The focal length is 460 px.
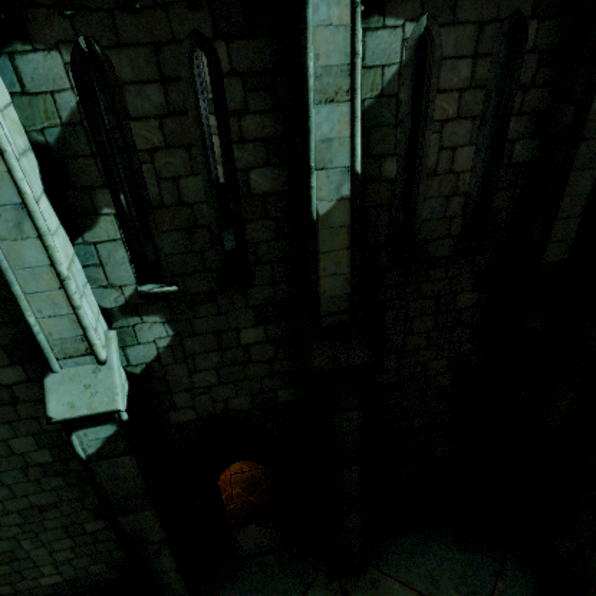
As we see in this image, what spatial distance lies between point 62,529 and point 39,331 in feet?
13.9

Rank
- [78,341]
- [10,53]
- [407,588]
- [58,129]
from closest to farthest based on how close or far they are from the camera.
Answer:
1. [10,53]
2. [58,129]
3. [78,341]
4. [407,588]

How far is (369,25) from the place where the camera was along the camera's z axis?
479cm

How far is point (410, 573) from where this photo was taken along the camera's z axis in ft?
27.3

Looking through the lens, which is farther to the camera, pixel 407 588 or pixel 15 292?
pixel 407 588

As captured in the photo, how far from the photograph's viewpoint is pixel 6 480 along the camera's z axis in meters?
6.75

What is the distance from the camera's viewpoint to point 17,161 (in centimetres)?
482

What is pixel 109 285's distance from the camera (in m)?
5.68

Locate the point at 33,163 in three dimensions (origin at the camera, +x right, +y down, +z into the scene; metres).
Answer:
(-2.56, -1.27, 4.78)

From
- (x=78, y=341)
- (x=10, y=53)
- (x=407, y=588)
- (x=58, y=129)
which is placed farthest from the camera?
(x=407, y=588)

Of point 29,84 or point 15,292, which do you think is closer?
point 29,84

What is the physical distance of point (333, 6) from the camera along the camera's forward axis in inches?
167

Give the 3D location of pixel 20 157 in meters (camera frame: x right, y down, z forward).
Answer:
(-2.52, -1.25, 4.50)

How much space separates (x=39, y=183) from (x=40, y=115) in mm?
610

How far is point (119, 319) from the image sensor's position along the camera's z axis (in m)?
5.94

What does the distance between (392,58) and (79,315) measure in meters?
4.31

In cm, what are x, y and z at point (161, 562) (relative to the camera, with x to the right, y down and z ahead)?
(-222, 433, 712)

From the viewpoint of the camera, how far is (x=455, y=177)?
5813mm

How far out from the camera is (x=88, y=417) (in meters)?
5.47

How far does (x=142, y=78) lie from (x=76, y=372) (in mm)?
3333

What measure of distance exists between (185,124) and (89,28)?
1.06 m

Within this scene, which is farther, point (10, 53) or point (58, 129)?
point (58, 129)

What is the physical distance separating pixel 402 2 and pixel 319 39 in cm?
107
